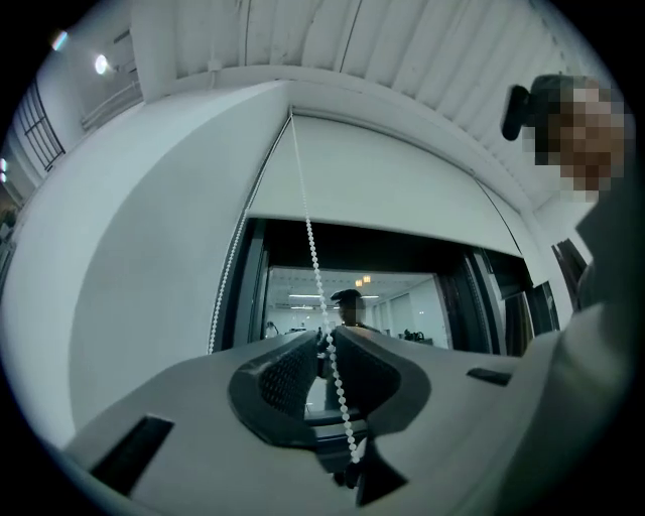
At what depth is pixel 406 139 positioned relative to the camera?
764mm

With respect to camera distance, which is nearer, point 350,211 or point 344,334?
point 344,334

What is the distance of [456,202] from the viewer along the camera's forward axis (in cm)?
54.9

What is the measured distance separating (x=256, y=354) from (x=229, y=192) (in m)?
0.325

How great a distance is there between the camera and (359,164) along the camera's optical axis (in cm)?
51.2

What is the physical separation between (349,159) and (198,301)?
625 millimetres

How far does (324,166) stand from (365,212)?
0.737ft

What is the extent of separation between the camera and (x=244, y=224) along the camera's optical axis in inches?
13.61

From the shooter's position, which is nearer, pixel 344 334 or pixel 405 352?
pixel 405 352

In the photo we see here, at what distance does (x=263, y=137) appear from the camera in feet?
1.350

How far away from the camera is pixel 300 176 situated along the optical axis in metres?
0.417

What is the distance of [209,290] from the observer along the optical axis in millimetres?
232

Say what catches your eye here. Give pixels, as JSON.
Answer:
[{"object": "bead chain", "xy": [308, 233]}, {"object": "roller blind", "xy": [403, 191]}]

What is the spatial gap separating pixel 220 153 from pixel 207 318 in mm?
296

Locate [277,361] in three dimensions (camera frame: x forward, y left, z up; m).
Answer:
(0.060, 0.020, -0.048)

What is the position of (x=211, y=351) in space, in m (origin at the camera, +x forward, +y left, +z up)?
(0.212, 0.198, -0.171)

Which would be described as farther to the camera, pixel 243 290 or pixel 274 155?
pixel 274 155

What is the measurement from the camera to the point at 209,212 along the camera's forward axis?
0.219 metres
